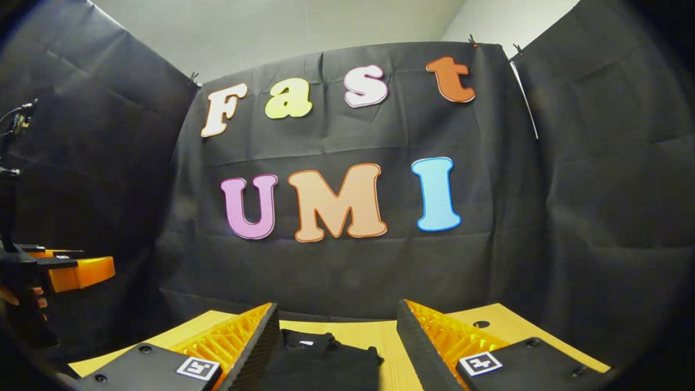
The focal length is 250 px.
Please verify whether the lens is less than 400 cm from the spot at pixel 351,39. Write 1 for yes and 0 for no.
1
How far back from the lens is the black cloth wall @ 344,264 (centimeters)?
I'd estimate 90.8 cm.
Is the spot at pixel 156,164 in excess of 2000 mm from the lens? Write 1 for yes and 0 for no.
0
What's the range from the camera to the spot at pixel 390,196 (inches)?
I'd estimate 36.4 in.
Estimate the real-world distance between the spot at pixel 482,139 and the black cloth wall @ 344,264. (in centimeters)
Approximately 77.5 cm.
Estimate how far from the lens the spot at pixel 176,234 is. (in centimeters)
About 102.4 cm.
